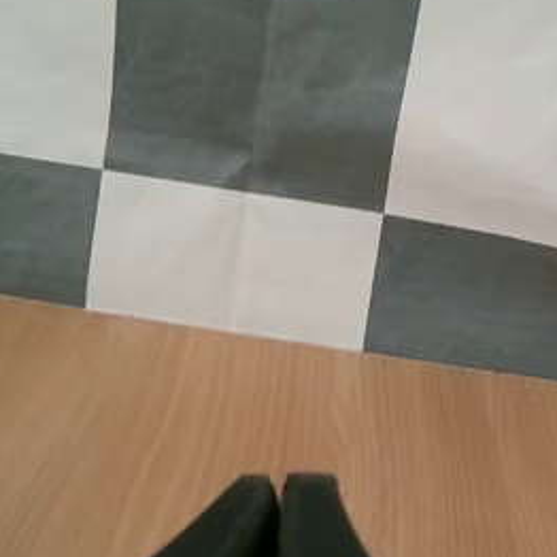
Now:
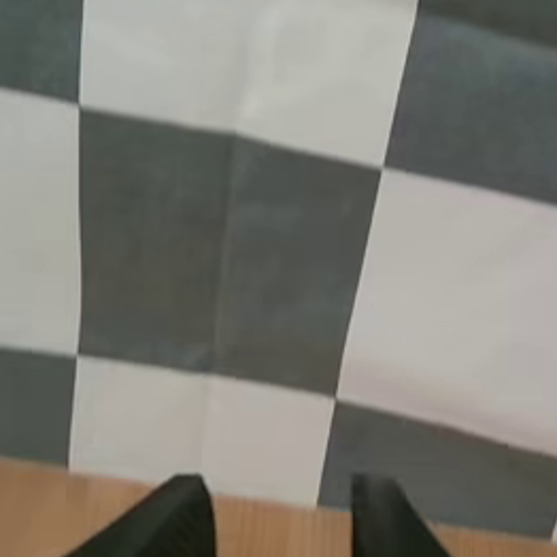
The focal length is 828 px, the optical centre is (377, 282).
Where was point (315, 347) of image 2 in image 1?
[362, 147]
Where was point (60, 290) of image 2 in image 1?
[89, 86]
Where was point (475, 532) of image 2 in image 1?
[542, 383]
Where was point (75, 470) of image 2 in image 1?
[91, 312]
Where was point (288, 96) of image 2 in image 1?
out of view
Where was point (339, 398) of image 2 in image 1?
[387, 213]
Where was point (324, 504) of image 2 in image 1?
[371, 350]
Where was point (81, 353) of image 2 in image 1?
[107, 168]
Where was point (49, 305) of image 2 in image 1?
[76, 106]
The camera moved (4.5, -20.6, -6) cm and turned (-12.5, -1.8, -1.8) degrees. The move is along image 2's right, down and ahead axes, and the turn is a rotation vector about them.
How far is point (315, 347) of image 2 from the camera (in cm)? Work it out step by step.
Same point in image 1: (362, 147)
Lens distortion: small
Without the rotation = (362, 147) rotated by (12.5, 1.8, 1.8) degrees = (395, -49)
Shift in y = -49 - 347 = -396 px
Pixels from centre = -49 - 282 = -331 px
Depth = (focal length × move down - pixels from centre × move ahead) / shift = (828 × (-20.6) - (-331) × (-6)) / (-396) = (-17056.8 - 1986) / (-396) = -19042.8 / (-396) = 48.1 cm
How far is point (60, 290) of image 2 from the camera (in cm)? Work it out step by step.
Same point in image 1: (89, 86)
Lens distortion: small
Without the rotation = (89, 86) rotated by (12.5, 1.8, 1.8) degrees = (105, -125)
Shift in y = -125 - 290 = -415 px
Pixels from centre = -125 - 282 = -407 px
Depth = (focal length × move down - pixels from centre × move ahead) / shift = (828 × (-20.6) - (-407) × (-6)) / (-415) = (-17056.8 - 2442) / (-415) = -19498.8 / (-415) = 47.0 cm
